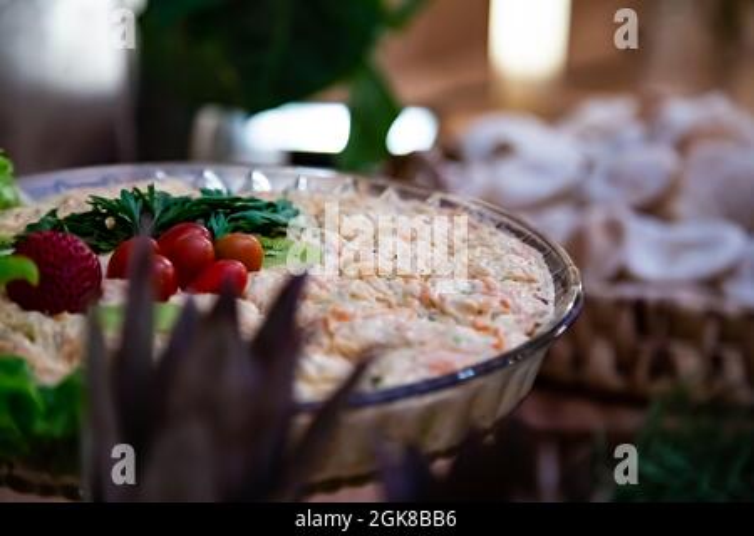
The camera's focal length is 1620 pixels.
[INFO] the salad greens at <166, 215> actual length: 12 cm.
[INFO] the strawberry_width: 4 cm.
